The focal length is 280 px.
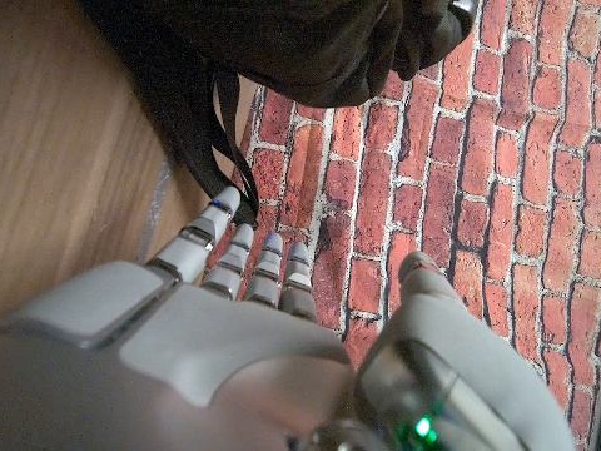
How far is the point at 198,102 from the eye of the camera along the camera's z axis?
0.213 m

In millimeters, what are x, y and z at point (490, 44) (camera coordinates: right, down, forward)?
(392, -345, 591)

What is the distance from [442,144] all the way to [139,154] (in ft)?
1.794

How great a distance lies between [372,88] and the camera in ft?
0.683

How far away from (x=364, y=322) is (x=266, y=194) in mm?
266

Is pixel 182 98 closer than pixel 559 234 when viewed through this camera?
Yes

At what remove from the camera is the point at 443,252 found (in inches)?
20.93

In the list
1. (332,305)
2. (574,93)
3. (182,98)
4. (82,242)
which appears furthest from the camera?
(574,93)

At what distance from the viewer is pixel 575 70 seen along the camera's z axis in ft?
1.981

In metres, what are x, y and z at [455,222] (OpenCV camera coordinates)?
(0.300, -0.005, 0.544)

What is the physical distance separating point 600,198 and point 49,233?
864 millimetres

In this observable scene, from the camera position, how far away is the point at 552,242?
0.566 meters

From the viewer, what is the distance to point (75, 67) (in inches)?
4.73

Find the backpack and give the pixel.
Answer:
(293,36)

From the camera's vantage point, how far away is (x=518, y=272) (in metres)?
0.553

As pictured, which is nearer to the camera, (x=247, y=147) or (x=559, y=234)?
(x=247, y=147)

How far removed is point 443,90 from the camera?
0.565m

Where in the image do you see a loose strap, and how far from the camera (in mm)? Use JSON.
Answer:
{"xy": [193, 125], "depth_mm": 216}

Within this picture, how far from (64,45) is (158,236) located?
161mm
